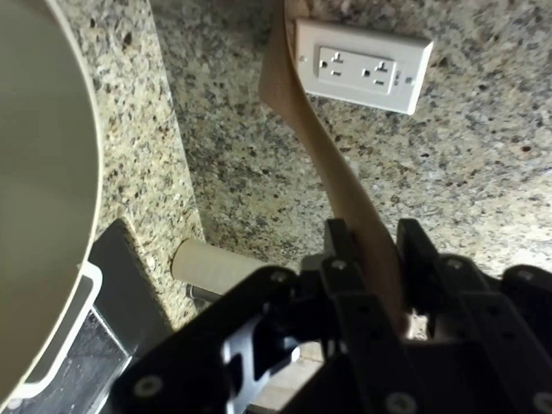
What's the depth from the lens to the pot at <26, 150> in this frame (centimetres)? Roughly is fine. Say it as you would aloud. twenty-four centimetres
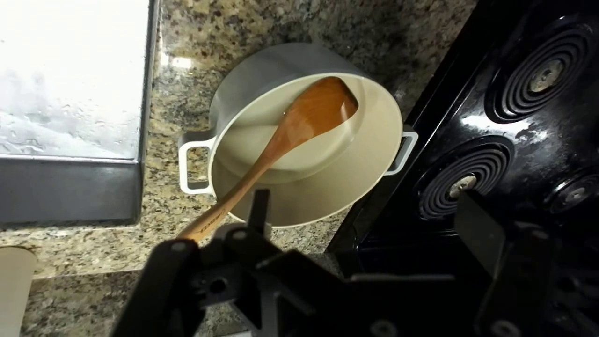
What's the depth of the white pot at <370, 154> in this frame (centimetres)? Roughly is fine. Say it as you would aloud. forty-nine centimetres
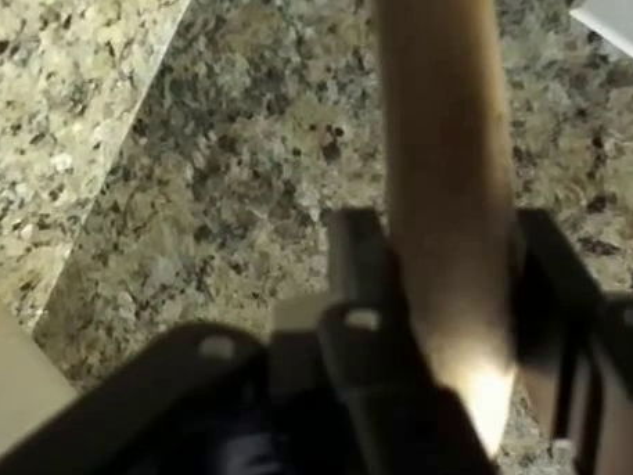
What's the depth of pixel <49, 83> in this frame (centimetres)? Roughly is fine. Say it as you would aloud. forty-one centimetres
